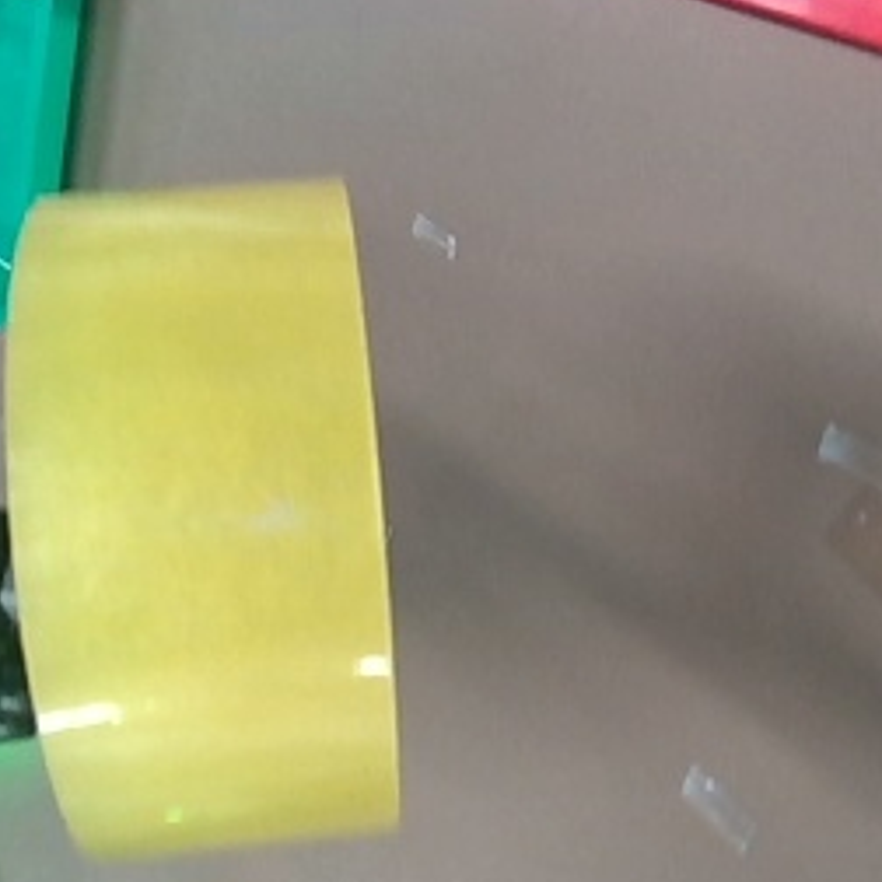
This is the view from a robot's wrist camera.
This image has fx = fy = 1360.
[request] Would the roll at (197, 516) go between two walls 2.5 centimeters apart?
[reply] No
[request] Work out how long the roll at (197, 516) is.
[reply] That's around 11.9 centimeters.
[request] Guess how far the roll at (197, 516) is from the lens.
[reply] Maybe 21.9 centimeters.
